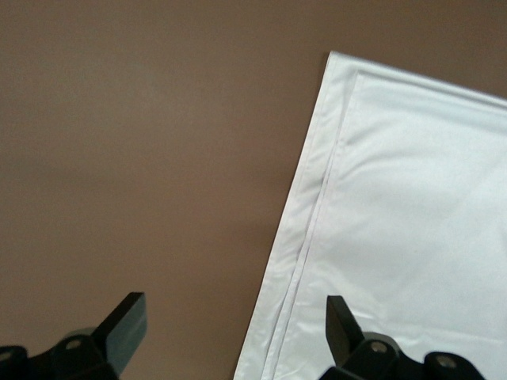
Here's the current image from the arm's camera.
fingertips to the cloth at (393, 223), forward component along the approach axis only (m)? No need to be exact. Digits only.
0.30
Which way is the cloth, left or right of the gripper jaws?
right
